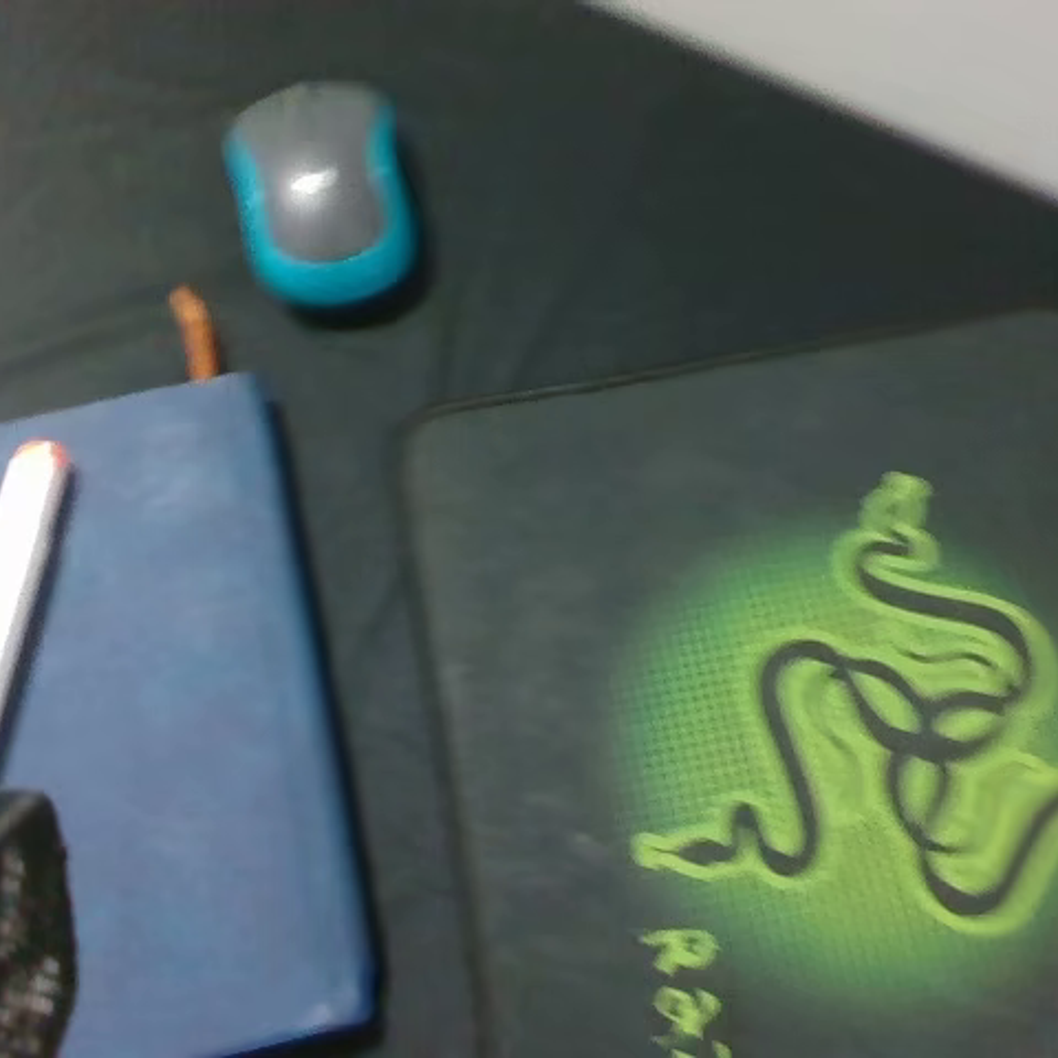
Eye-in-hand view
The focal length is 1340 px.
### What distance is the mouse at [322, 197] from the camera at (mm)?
Approximately 461 mm.

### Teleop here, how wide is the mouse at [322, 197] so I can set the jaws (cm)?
6.0 cm or so.

